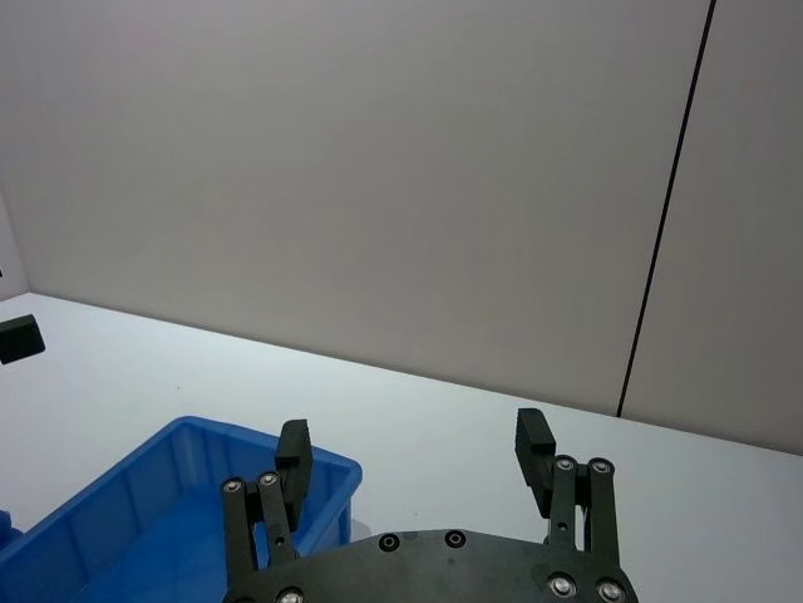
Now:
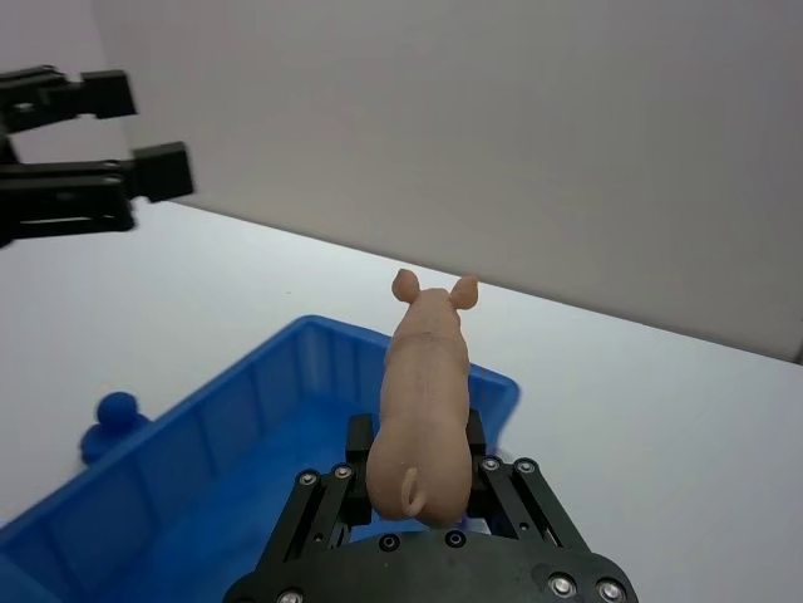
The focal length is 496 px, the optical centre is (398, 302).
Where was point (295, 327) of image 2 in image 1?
[170, 429]
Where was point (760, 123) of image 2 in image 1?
[556, 229]
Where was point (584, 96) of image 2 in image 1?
[424, 207]
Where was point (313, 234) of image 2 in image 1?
[206, 326]
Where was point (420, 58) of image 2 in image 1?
[290, 175]
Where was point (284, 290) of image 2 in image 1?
[173, 386]
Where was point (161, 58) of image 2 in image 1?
[51, 169]
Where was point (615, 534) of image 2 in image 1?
hidden
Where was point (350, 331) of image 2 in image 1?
[220, 428]
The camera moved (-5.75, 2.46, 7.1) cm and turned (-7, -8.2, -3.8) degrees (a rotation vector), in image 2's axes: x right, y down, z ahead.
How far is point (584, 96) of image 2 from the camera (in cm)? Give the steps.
In image 1: (424, 207)
Lens distortion: small
Corrected for the turn = (424, 207) rotated by (7, 8.2, 3.8) degrees = (507, 144)
Disparity in x = 507 − 584 = -77 px
Pixels from centre = 507 − 398 = 109 px
Depth = (focal length × move right − pixels from centre × move ahead) / disparity = (496 × (-5.75) − 109 × 7.1) / (-77) = (-2852 − 773.9) / (-77) = -3625.9 / (-77) = 47.1 cm
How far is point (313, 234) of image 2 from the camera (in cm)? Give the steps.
In image 1: (206, 326)
Lens distortion: small
Corrected for the turn = (206, 326) rotated by (7, 8.2, 3.8) degrees = (284, 256)
Disparity in x = 284 − 313 = -29 px
Pixels from centre = 284 − 398 = -114 px
Depth = (focal length × move right − pixels from centre × move ahead) / disparity = (496 × (-5.75) − (-114) × 7.1) / (-29) = (-2852 − (-809.4)) / (-29) = -2042.6 / (-29) = 70.4 cm
